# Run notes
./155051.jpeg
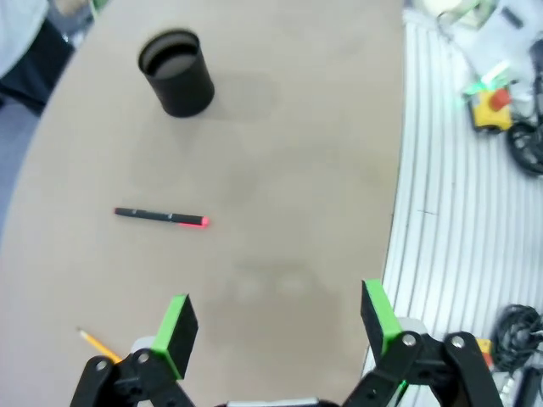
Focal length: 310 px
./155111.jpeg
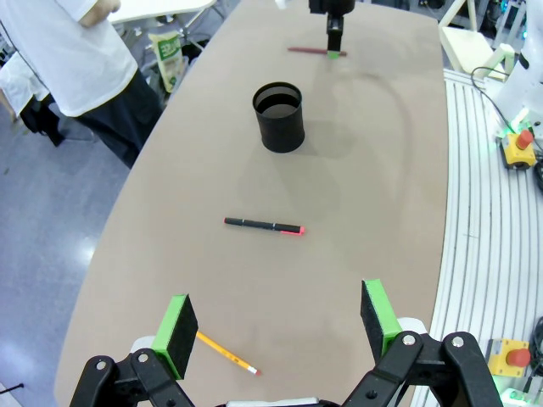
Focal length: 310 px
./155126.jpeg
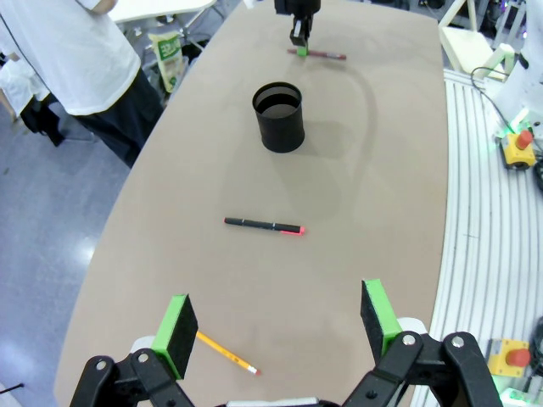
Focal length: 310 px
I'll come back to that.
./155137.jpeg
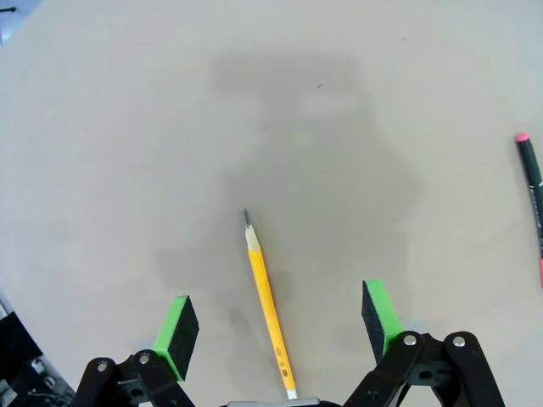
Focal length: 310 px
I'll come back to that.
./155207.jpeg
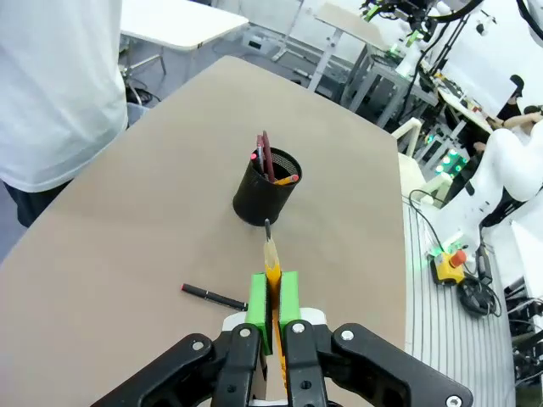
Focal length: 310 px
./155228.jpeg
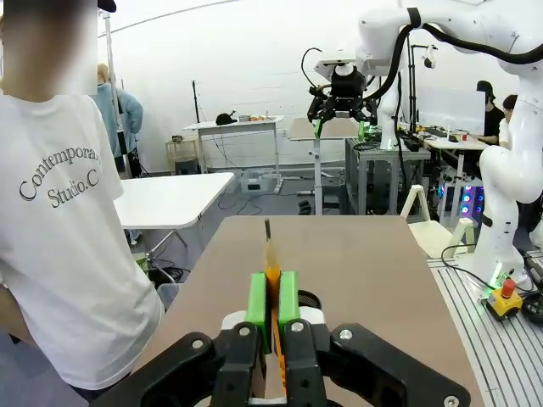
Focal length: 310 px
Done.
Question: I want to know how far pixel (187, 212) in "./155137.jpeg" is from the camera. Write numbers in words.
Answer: eighteen centimetres

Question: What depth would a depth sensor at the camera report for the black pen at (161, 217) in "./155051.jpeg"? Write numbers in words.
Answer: thirty-eight centimetres

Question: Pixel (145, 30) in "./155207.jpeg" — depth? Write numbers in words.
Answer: eighty-five centimetres

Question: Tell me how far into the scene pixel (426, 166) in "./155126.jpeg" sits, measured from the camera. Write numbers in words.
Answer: fifty-one centimetres

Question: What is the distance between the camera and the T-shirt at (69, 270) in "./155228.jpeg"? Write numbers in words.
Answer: forty-nine centimetres

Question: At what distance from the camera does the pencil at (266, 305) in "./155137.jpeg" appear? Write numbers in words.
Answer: nineteen centimetres

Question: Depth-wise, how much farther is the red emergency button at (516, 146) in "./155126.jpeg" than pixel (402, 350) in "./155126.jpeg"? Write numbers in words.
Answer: forty-nine centimetres

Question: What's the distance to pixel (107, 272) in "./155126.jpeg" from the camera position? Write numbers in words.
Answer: fifty-one centimetres

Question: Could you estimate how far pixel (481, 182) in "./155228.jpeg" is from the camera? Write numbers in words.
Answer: two hundred forty-two centimetres

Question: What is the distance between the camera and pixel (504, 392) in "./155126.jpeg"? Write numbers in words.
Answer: forty-one centimetres

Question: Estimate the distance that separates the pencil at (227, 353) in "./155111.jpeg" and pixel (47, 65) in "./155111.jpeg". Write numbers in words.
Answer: ninety-five centimetres

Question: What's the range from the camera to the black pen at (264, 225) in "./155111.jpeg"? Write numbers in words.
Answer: fifty centimetres

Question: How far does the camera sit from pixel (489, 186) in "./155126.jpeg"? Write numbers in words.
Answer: sixty-one centimetres

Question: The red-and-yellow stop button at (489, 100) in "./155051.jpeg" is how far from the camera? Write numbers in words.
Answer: fifty centimetres

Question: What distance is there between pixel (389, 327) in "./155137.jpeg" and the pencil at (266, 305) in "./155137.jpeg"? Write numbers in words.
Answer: ten centimetres

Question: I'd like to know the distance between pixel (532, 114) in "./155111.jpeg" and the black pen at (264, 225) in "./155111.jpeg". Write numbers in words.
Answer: seventy-five centimetres

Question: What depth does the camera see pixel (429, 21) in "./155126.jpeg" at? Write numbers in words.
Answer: sixty-nine centimetres

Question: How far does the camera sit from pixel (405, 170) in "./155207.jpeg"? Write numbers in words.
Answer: one hundred twenty-four centimetres

